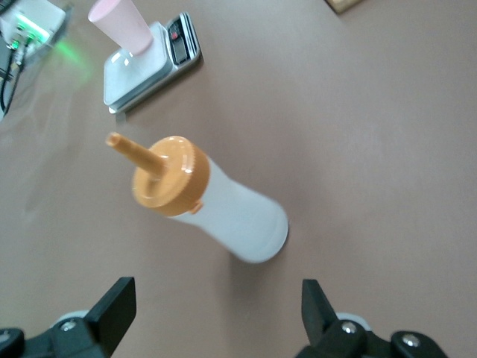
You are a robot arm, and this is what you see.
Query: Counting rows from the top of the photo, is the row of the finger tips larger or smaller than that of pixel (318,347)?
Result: The row number is smaller for the finger tips.
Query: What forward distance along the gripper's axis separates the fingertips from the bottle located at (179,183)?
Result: Roughly 1.6 cm ahead of the tips.
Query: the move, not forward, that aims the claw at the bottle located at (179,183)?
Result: Just 2.5 cm left and 5.7 cm up.
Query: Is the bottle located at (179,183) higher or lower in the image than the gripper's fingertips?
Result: In the image, the bottle located at (179,183) appears higher than the gripper's fingertips.
